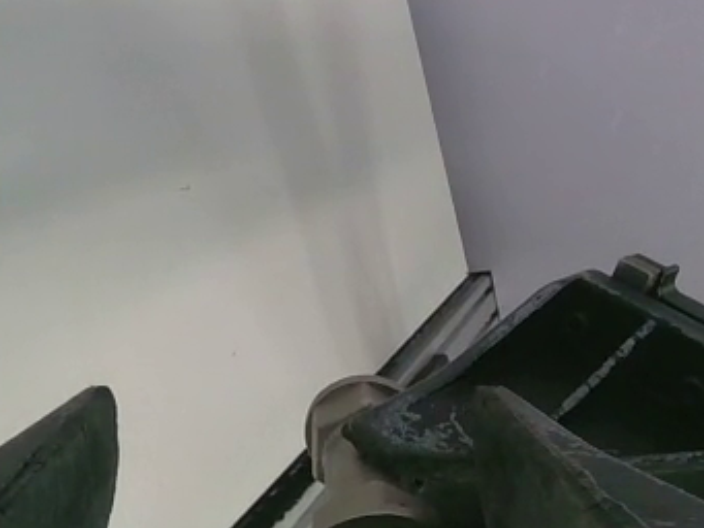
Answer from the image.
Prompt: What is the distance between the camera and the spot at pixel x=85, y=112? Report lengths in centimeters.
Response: Approximately 36.7 cm.

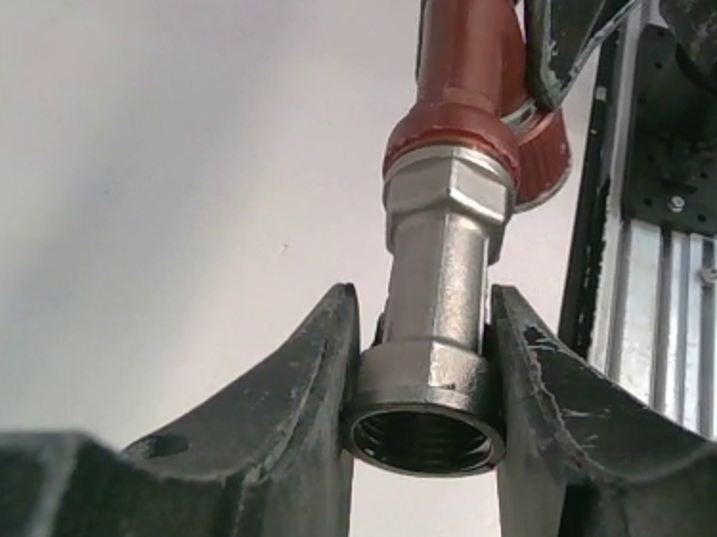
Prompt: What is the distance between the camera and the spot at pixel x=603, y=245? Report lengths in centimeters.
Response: Approximately 49.0 cm.

